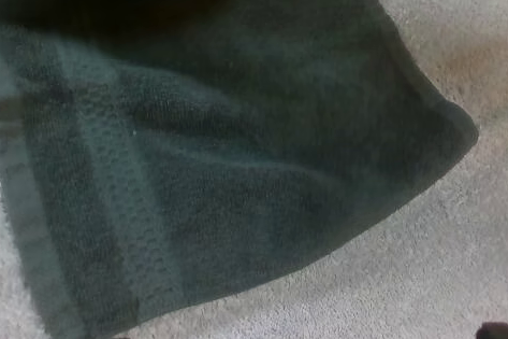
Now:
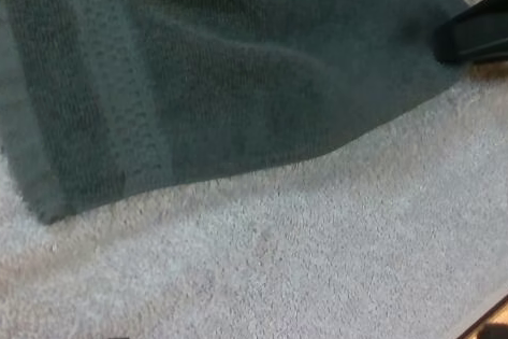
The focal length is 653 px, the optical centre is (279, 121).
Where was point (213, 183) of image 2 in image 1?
[220, 302]
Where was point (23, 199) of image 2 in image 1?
[44, 332]
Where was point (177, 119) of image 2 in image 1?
[185, 243]
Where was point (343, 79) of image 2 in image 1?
[339, 190]
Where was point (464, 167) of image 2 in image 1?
[463, 267]
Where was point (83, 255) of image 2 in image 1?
out of view
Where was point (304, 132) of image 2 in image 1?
[305, 245]
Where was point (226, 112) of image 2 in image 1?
[230, 232]
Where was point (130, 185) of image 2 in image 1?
[143, 311]
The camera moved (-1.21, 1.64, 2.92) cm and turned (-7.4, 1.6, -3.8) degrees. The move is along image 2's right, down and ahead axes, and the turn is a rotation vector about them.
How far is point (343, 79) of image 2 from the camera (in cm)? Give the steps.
Match in image 1: (339, 190)
Lens distortion: small
Corrected for the turn = (339, 190) rotated by (7.4, -1.6, 3.8) degrees = (318, 109)
Parallax in y = 109 - 79 = 30 px
Pixels from centre = 109 - 121 = -12 px
Depth = (focal length × move down - pixels from centre × move ahead) / parallax = (653 × 1.64 - (-12) × 2.92) / 30 = (1070.92 - (-35.04)) / 30 = 1105.96 / 30 = 36.9 cm
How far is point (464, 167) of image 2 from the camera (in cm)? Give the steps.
Match in image 1: (463, 267)
Lens distortion: small
Corrected for the turn = (463, 267) rotated by (7.4, -1.6, 3.8) degrees = (433, 191)
Parallax in x = 433 - 464 = -31 px
Pixels from centre = 433 - 279 = 154 px
Depth = (focal length × move right - pixels from centre × move ahead) / parallax = (653 × (-1.21) - 154 × 2.92) / (-31) = (-790.13 - 449.68) / (-31) = -1239.81 / (-31) = 40.0 cm
